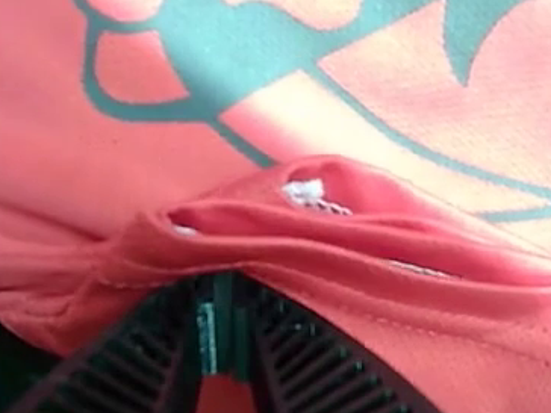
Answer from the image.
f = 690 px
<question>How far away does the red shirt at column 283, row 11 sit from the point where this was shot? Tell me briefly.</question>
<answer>Roughly 13.0 cm from the viewpoint.</answer>
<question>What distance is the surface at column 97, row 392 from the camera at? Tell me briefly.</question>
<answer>Looks like 9.5 cm.</answer>
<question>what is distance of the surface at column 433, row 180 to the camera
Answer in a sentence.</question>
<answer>Its depth is about 13.5 cm.</answer>
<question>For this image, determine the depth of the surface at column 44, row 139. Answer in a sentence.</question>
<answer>The depth is 13.0 cm.</answer>
